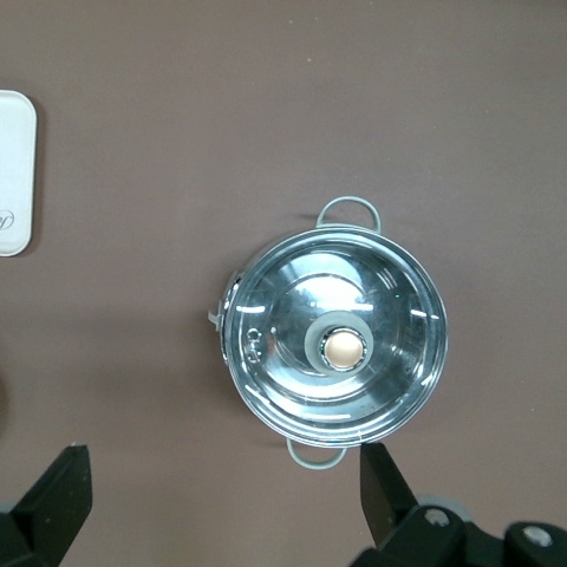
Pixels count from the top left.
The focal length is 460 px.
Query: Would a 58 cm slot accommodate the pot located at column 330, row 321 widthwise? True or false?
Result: True.
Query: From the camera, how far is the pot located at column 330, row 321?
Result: The camera sees the pot located at column 330, row 321 at a depth of 45.8 cm.
